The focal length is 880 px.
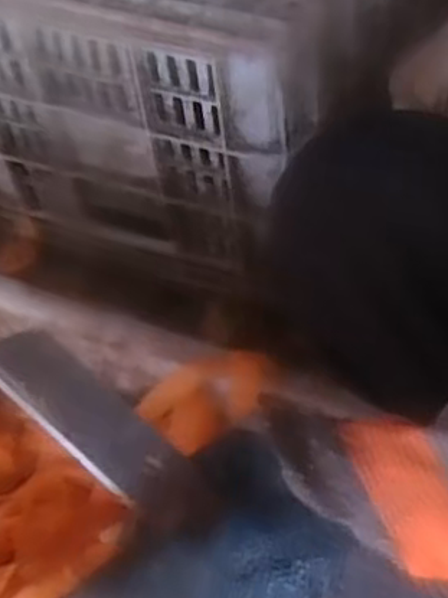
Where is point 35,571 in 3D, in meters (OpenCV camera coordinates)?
(-0.091, 0.131, 0.454)

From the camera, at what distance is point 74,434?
26.7 cm

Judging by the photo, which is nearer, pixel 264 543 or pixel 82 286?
pixel 264 543

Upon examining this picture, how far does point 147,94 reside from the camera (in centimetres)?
67.2

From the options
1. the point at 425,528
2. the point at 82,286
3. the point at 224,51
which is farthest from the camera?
the point at 82,286

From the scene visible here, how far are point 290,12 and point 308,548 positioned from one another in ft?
1.558

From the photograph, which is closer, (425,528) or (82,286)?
(425,528)

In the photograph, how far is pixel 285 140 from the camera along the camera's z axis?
656mm

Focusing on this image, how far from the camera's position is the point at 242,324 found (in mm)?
818

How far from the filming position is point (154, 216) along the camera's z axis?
2.641 feet

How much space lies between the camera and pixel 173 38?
613 millimetres

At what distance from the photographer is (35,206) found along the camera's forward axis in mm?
850

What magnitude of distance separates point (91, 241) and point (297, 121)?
0.275m

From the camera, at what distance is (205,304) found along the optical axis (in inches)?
32.71

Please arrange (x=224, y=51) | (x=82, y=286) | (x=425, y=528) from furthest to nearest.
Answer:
1. (x=82, y=286)
2. (x=224, y=51)
3. (x=425, y=528)

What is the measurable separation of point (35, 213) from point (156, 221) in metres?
0.126

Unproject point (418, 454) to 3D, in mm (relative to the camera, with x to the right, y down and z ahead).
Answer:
(54, 43, 244)

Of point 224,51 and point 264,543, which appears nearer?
point 264,543

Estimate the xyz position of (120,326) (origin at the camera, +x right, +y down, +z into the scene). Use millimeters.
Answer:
(-54, 14, 480)

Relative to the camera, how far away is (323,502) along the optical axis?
23.7cm

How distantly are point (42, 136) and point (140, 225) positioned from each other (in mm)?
123

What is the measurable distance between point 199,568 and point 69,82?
538 mm

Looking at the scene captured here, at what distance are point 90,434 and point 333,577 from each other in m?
0.082
